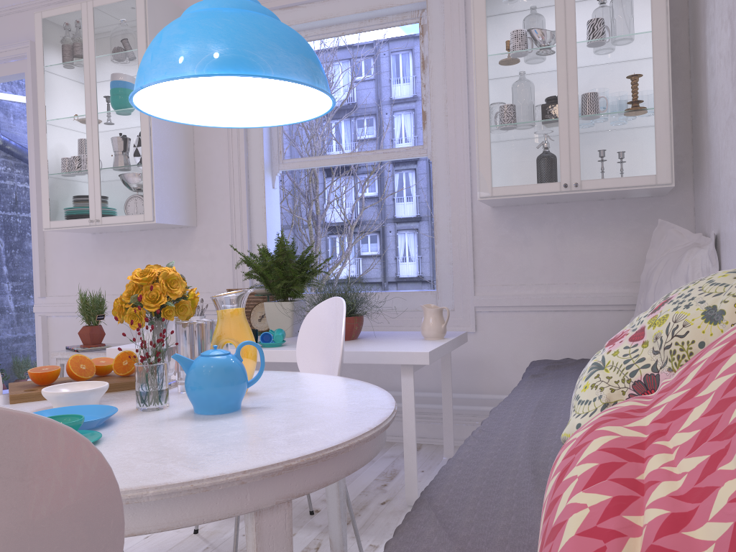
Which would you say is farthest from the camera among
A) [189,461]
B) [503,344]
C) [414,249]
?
[414,249]

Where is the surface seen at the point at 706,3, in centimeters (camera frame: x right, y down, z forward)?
(133, -108, 251)

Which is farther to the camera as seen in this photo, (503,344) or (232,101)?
(503,344)

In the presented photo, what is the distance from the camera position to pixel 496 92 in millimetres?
2889

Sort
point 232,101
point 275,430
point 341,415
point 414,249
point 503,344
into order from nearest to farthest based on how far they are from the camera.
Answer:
point 275,430 < point 341,415 < point 232,101 < point 503,344 < point 414,249

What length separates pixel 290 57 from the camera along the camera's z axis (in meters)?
1.61

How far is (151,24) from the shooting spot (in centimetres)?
357

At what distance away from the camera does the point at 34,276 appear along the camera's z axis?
443 centimetres

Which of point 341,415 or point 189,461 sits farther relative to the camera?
point 341,415

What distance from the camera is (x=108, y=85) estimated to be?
3629mm

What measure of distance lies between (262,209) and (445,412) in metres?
1.63

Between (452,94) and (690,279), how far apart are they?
153 centimetres

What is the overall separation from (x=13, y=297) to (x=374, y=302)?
10.8 ft

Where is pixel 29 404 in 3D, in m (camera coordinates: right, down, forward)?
(-0.84, 0.32, 1.59)

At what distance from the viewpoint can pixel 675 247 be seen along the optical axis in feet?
9.14

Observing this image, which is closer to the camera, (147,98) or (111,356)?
(147,98)

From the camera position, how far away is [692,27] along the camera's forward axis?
113 inches

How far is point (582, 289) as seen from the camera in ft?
10.3

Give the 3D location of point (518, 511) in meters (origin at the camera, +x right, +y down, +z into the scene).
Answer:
(0.28, 0.43, 1.17)

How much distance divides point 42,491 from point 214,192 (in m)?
3.39

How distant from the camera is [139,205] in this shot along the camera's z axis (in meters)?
3.57

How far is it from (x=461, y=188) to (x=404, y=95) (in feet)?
2.23

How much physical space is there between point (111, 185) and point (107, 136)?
28 cm
